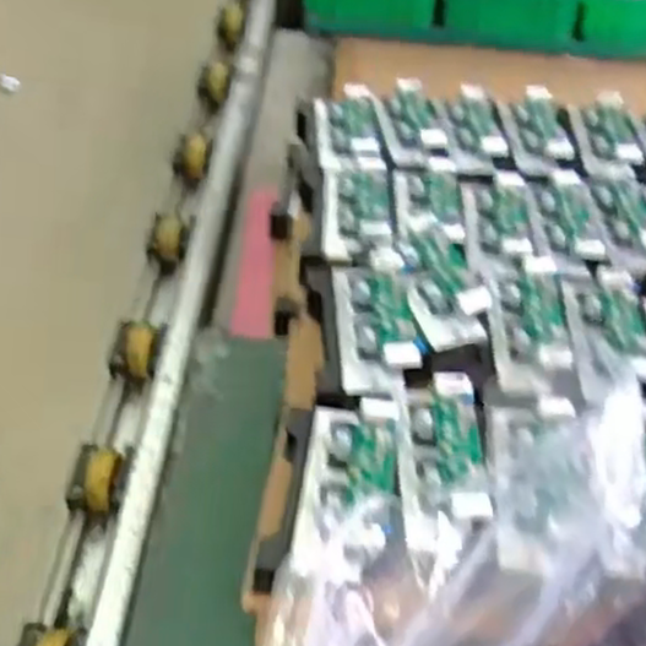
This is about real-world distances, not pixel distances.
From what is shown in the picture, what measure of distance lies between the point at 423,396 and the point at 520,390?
0.070m

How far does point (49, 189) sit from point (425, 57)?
52.3 cm

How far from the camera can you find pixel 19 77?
47.80 inches

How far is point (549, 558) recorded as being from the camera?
550 millimetres

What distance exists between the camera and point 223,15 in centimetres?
125.0

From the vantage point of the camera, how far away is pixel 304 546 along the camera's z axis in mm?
580

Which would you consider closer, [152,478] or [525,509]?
[525,509]

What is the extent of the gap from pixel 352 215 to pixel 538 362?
229 mm

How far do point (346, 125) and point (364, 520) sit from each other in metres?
0.485

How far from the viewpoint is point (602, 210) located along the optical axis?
2.849 feet

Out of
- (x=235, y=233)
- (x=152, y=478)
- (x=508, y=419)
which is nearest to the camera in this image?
(x=508, y=419)

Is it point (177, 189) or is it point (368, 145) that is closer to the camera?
point (368, 145)

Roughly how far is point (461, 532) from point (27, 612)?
1.112ft

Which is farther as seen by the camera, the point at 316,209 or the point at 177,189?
the point at 177,189

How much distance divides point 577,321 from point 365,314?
165mm

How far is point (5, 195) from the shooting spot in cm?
113.6

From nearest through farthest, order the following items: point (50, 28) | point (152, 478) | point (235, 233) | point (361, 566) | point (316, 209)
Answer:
point (361, 566)
point (152, 478)
point (316, 209)
point (235, 233)
point (50, 28)

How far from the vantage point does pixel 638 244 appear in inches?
33.00

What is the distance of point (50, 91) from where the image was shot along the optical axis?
1.215 m

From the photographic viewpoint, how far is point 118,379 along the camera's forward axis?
2.791 ft

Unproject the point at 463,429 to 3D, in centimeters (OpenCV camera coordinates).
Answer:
(9.5, 7.1, 64.1)

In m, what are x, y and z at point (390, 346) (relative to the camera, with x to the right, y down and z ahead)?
(0.048, 0.017, 0.685)

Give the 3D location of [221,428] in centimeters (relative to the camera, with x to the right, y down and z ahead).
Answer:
(-8.0, 8.3, 76.1)
